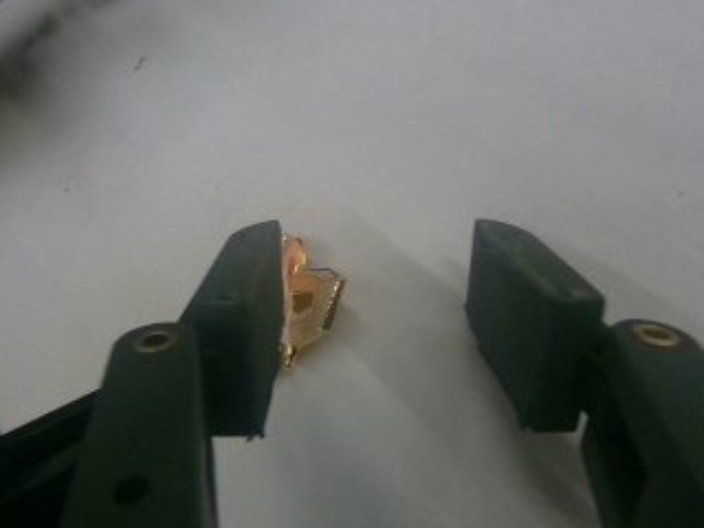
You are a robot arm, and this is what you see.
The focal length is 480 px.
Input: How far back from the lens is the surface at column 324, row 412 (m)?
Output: about 0.112 metres
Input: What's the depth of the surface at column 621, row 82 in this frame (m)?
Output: about 0.128 metres
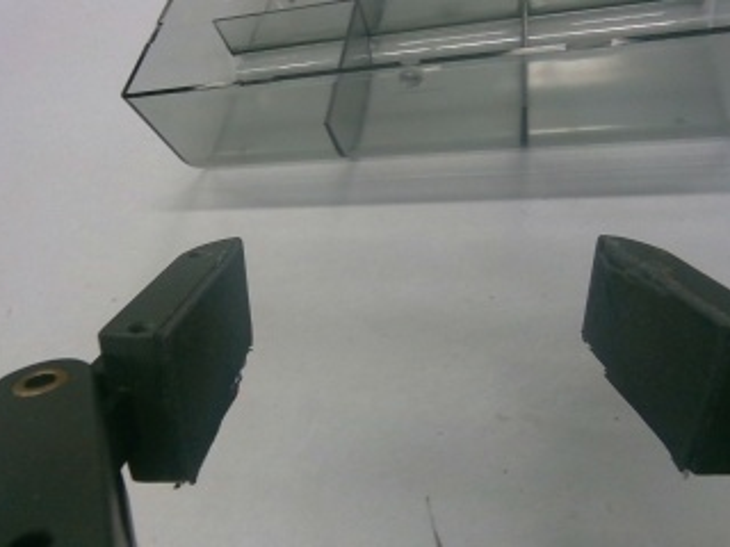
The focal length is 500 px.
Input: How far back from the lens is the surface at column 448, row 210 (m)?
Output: about 0.158 metres
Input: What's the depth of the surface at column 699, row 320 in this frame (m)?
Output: about 0.069 metres
